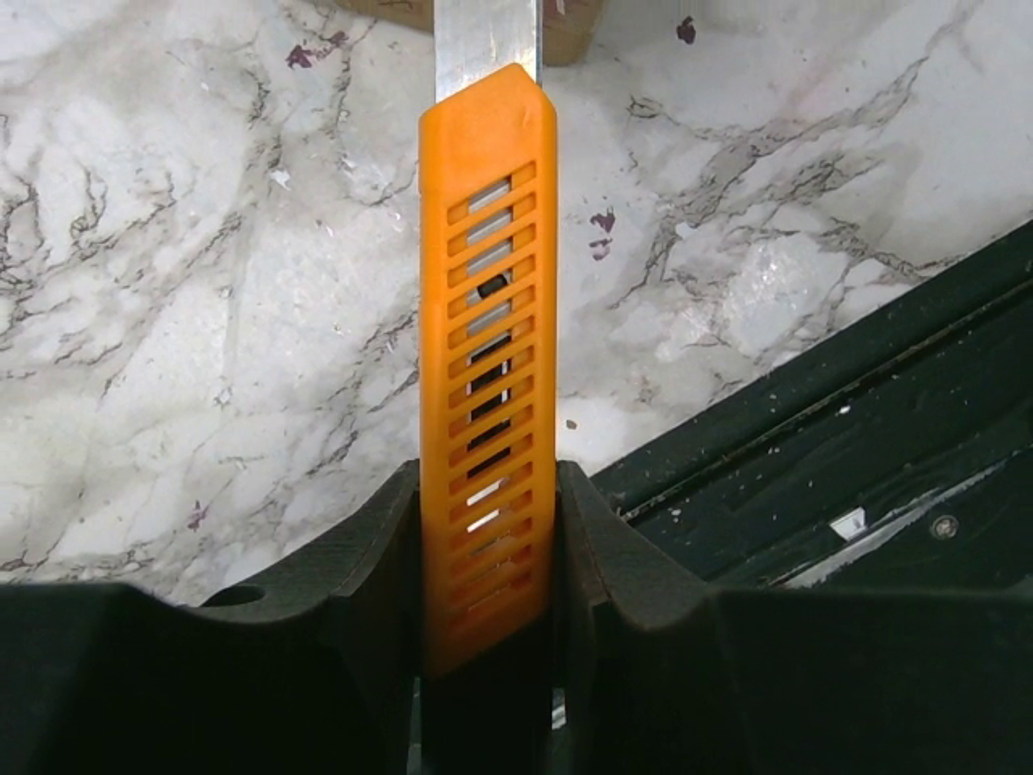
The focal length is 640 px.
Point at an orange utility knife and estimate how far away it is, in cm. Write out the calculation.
Location: (489, 129)
Edge pixels: (422, 339), (556, 339)
Size in pixels = 556 - 422 = 134 px
Physical size: about 2.3 cm
Distance = focal length * physical size / size in pixels = 640 * 2.3 / 134 = 11.0 cm
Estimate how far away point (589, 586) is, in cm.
7.6
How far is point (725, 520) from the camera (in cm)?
29.3
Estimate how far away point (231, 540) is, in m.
0.286
